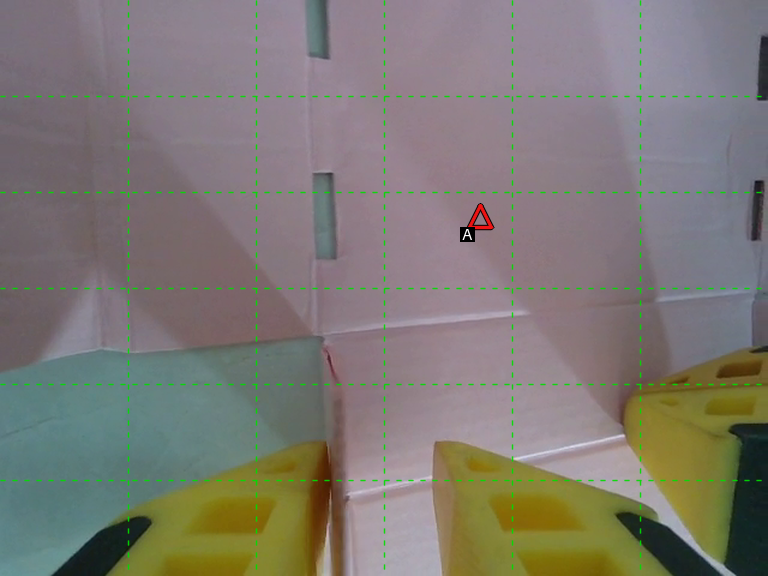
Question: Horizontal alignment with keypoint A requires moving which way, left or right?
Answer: Should be right.

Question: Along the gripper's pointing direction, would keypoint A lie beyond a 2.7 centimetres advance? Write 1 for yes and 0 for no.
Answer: 1

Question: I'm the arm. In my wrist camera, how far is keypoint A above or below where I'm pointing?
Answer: Target offset 3.6 centimetres up.

